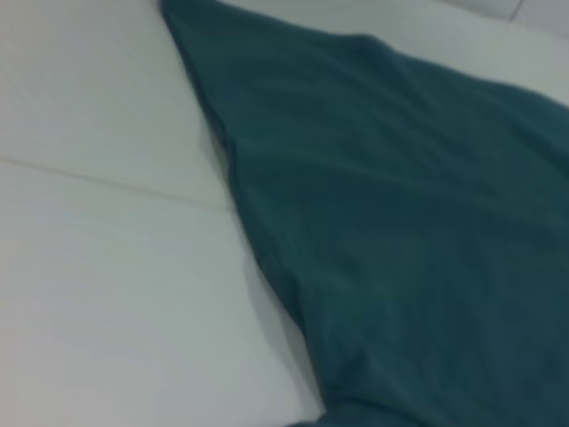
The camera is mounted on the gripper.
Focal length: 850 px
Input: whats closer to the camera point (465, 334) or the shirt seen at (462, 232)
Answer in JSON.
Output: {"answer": "point (465, 334)"}
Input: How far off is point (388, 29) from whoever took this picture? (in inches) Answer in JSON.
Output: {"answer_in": 30.4}
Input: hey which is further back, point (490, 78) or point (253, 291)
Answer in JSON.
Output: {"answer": "point (490, 78)"}
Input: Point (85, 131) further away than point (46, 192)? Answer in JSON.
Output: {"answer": true}
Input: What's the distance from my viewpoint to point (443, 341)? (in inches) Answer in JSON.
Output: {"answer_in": 14.0}
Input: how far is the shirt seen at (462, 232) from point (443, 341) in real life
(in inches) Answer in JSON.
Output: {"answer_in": 4.5}
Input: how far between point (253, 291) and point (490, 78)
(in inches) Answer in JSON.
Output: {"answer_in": 19.4}
